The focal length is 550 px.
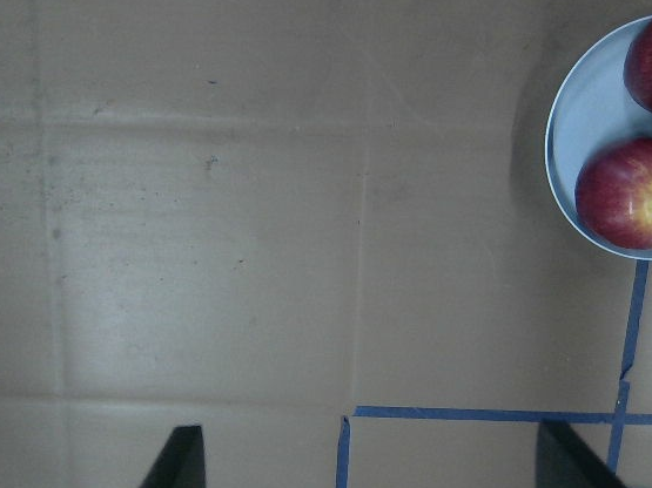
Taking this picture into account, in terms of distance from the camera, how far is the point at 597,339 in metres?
0.47

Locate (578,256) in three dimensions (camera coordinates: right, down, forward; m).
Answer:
(0.209, 0.010, 0.450)

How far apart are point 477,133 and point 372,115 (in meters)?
0.08

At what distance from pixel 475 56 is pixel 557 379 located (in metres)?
0.28

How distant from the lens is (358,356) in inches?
18.26

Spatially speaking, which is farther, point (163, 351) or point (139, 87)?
point (163, 351)

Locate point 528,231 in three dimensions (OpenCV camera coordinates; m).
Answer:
(0.165, -0.010, 0.445)

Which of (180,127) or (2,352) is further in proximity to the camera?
(2,352)

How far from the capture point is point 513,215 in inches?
17.43

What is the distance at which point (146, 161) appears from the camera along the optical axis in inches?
16.98

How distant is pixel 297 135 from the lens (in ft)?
1.41

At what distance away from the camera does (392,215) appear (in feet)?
1.45

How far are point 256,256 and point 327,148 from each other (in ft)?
0.34

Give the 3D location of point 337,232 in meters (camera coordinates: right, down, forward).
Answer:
(0.010, -0.009, 0.444)

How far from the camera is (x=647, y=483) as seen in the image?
1.613 feet

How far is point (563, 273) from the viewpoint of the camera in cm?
45.3

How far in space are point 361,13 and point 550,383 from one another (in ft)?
1.13

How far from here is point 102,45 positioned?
0.41 metres

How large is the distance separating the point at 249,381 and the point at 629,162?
33.8 cm

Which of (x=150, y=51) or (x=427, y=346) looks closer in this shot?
(x=150, y=51)

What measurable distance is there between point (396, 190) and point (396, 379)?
6.39 inches
